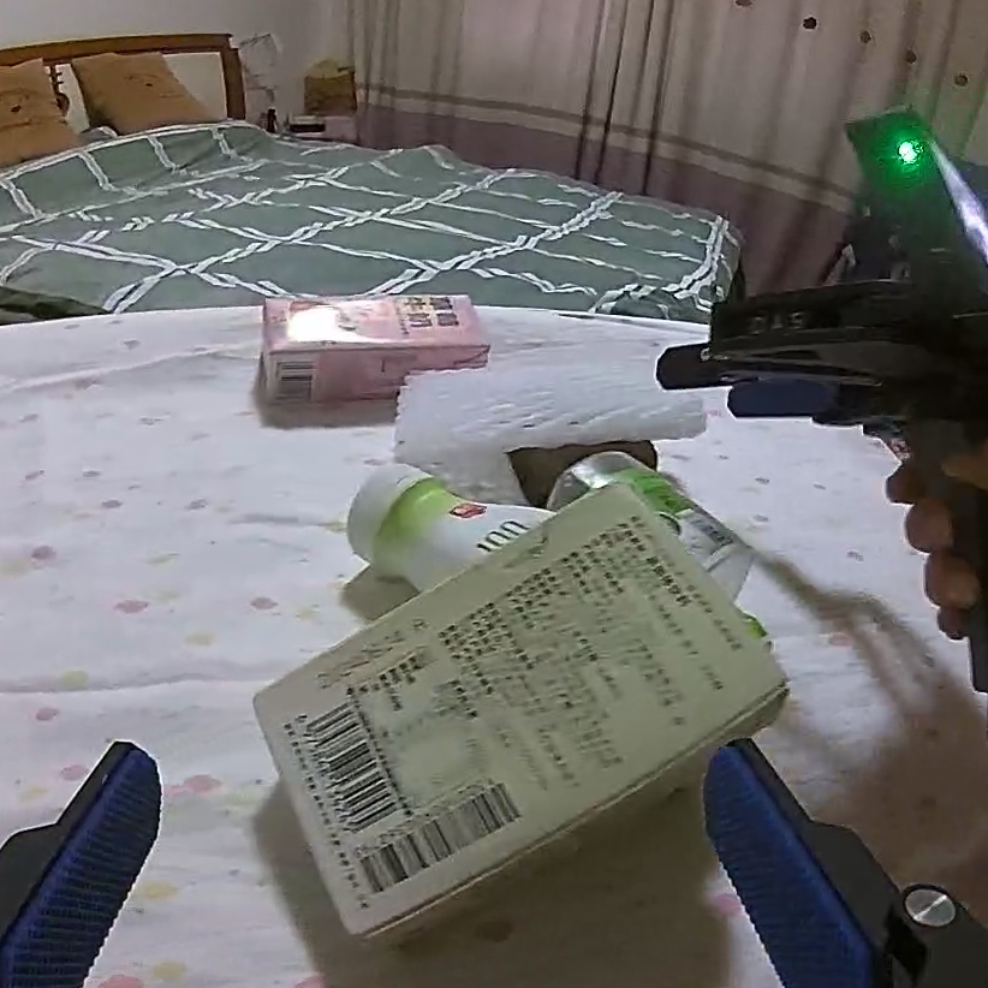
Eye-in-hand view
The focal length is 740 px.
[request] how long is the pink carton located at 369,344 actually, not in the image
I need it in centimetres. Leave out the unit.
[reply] 12.4
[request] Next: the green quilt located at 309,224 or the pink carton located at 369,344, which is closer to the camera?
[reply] pink carton
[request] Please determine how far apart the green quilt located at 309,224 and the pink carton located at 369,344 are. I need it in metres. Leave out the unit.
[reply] 1.189
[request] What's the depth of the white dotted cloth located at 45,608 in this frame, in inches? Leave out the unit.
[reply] 9.9
